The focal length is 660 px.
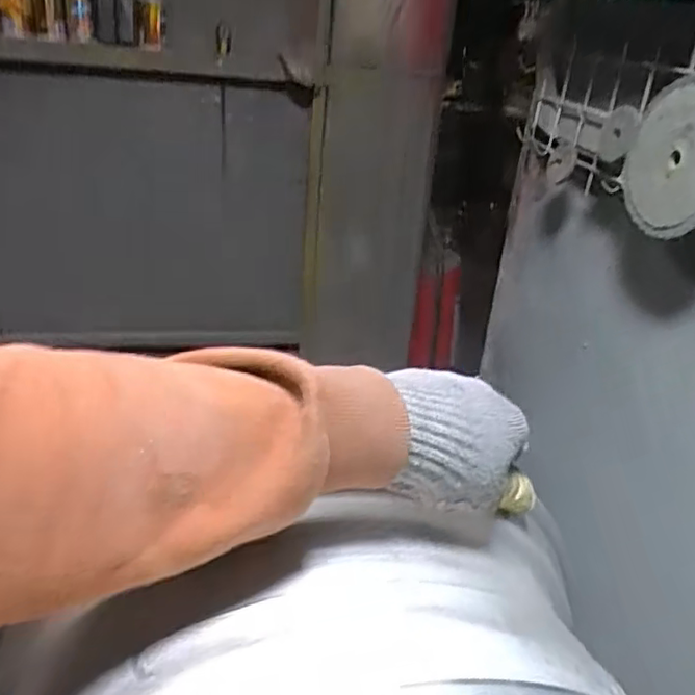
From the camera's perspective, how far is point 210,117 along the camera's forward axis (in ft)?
4.37

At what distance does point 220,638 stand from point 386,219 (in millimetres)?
1365

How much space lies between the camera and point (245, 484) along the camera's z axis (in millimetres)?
274

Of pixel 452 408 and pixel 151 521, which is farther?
pixel 452 408

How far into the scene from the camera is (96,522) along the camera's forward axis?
25.5 cm

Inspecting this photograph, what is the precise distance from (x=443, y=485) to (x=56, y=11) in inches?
44.95

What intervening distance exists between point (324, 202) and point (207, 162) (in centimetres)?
31.2

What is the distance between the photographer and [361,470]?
0.993ft

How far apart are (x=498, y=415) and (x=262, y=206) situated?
1399 millimetres

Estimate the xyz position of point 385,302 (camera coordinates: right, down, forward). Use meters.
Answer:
(0.095, -0.113, 1.635)

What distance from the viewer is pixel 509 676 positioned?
0.890 ft

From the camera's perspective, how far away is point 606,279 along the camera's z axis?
72.9 cm

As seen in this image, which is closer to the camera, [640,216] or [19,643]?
[19,643]

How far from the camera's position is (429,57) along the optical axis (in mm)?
1360

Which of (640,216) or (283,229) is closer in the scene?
(640,216)

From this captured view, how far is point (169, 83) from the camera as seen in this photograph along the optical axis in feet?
3.95

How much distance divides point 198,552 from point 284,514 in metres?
0.04

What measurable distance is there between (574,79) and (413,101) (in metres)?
0.75

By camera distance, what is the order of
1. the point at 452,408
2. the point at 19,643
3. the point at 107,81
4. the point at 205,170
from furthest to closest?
the point at 205,170
the point at 107,81
the point at 19,643
the point at 452,408

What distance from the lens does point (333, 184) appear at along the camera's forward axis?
5.251ft

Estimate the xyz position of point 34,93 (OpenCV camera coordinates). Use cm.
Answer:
(-57.1, -46.6, 120.5)

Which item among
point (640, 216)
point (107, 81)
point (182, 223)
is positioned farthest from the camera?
point (182, 223)

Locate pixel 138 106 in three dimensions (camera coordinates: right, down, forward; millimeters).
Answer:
(-403, -466, 1266)
